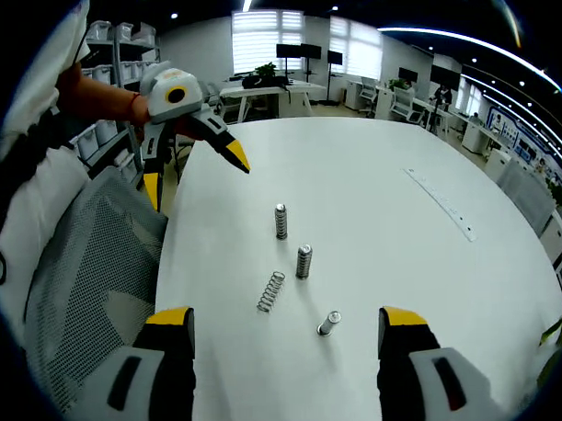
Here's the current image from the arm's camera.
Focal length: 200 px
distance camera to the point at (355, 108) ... 3899 mm
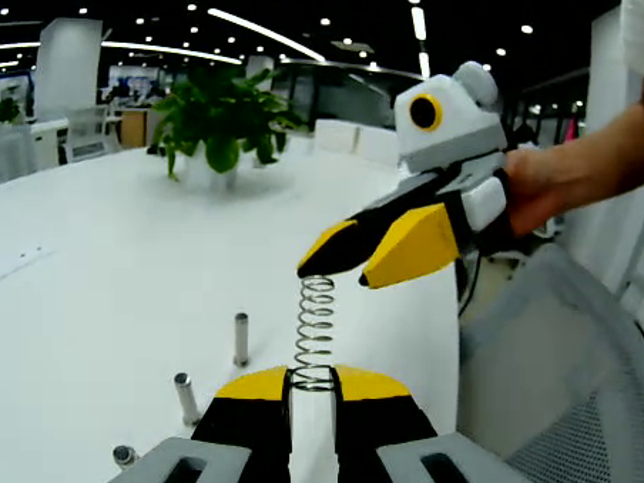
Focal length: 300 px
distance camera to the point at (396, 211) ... 201 mm
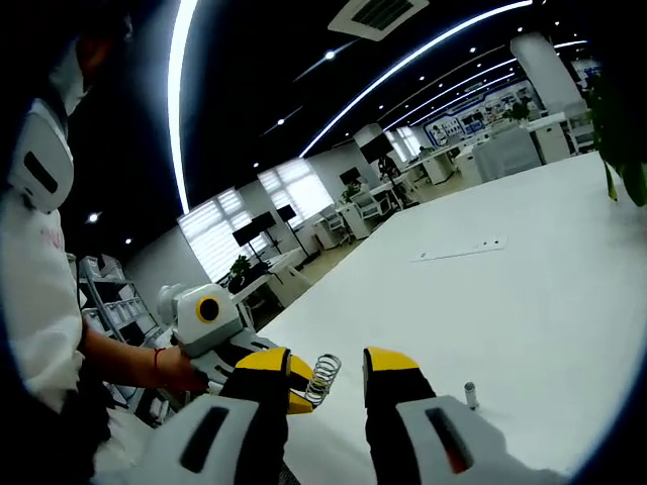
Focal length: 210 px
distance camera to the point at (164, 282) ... 3456 mm
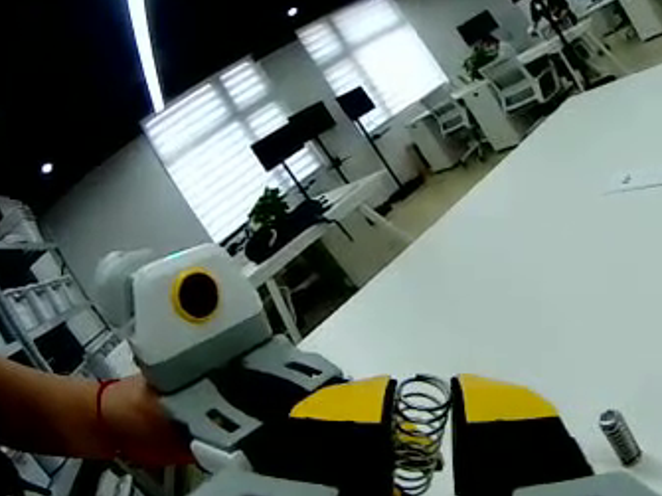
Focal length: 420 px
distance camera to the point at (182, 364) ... 205 mm
